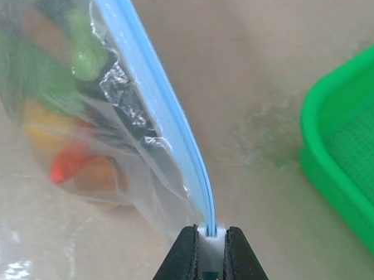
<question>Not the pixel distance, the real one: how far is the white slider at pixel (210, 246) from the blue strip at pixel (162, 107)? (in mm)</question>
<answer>43</answer>
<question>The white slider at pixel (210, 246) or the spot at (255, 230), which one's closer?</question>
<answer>white slider at pixel (210, 246)</answer>
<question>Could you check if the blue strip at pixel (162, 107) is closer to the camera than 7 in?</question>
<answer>Yes.</answer>
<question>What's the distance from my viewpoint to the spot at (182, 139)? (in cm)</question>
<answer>9.6</answer>
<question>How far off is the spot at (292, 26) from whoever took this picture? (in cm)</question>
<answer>45.4</answer>
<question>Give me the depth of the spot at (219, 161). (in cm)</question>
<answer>36.3</answer>
